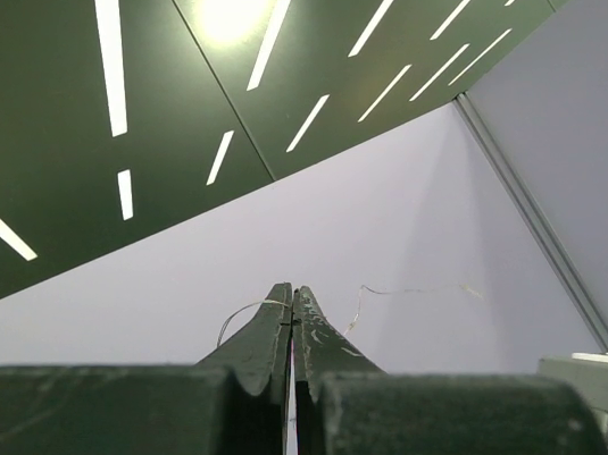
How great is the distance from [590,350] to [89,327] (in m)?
1.011

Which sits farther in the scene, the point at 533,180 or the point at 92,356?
the point at 533,180

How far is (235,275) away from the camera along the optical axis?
780 mm

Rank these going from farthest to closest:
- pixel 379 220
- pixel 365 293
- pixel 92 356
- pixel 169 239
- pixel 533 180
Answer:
pixel 533 180 → pixel 379 220 → pixel 365 293 → pixel 169 239 → pixel 92 356

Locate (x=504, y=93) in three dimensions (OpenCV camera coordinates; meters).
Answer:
(0.423, -0.284, 0.946)

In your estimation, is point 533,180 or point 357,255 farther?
point 533,180

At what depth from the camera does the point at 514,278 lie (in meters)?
0.953

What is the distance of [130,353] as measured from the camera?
694 millimetres

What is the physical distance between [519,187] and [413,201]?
0.260 m

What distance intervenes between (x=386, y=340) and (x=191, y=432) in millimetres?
835

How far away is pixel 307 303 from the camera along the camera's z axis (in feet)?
0.403

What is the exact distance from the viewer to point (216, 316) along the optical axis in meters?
0.750

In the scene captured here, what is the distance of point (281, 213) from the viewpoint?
84.1 cm

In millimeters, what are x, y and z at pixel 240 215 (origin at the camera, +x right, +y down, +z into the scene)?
(-117, -23, 817)

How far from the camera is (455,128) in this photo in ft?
3.367

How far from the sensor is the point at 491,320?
2.976 ft

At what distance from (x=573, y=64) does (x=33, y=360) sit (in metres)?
1.039

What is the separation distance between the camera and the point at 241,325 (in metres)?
0.761

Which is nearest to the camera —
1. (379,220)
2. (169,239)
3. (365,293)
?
(169,239)

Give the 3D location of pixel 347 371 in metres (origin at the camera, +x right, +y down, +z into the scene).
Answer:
(0.008, 0.026, 0.078)

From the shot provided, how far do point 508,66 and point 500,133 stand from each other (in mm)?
144

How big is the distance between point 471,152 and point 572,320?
1.418 ft
